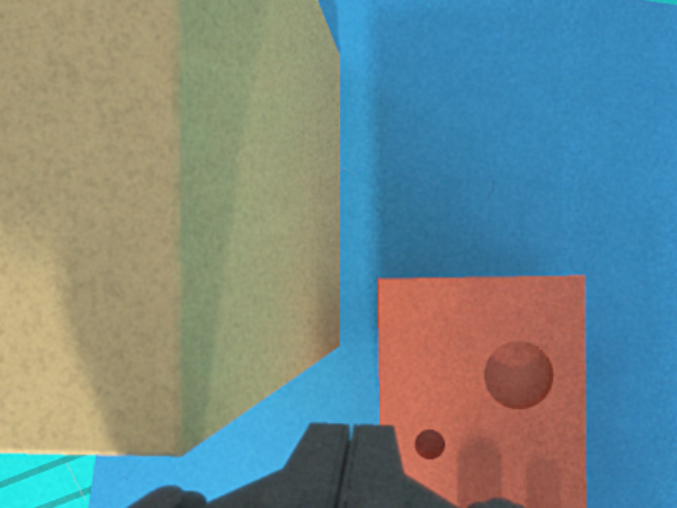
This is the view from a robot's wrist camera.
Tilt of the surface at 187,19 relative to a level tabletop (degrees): 90
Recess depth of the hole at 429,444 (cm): 0.7
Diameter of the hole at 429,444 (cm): 0.9
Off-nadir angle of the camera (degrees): 9
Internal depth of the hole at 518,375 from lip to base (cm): 0.6
